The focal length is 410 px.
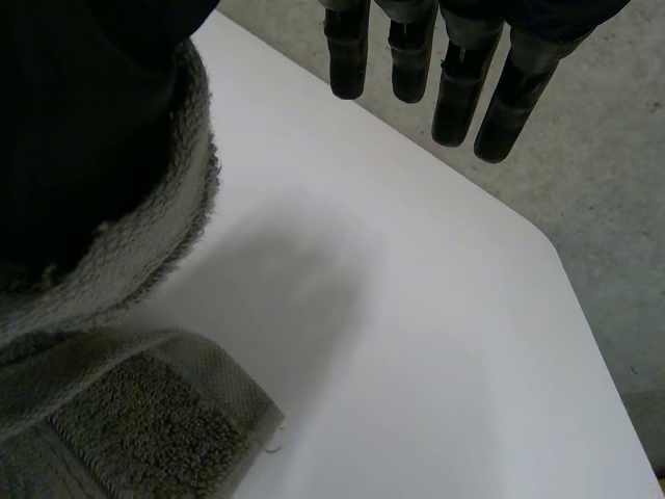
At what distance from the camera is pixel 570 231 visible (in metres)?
0.617

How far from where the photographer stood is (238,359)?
0.620ft

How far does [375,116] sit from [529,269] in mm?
296

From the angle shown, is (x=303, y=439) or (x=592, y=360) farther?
(x=592, y=360)

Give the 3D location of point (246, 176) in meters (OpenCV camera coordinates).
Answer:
(-0.061, -0.052, 0.305)

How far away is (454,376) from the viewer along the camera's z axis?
0.261 m

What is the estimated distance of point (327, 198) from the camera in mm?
344

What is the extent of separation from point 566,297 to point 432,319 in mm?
274

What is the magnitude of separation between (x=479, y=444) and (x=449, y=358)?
0.184 ft

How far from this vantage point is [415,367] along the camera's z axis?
24.7 cm

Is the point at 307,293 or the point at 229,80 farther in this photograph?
the point at 229,80

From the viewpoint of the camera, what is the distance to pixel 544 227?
2.045 ft

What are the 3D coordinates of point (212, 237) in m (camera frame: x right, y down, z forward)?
(-0.068, -0.005, 0.238)

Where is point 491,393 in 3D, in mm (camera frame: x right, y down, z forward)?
(109, 98, 271)

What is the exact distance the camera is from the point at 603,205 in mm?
587

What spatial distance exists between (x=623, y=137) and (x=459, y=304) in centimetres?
39.9

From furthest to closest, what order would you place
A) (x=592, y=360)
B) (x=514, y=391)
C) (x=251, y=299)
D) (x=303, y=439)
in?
1. (x=592, y=360)
2. (x=514, y=391)
3. (x=251, y=299)
4. (x=303, y=439)

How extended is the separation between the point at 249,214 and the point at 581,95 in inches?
19.20

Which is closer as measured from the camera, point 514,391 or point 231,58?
point 514,391

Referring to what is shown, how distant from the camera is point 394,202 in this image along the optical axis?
1.337 feet

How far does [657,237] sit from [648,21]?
296 millimetres

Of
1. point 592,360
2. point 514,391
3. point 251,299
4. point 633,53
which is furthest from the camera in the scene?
point 633,53

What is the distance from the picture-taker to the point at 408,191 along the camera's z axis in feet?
1.467
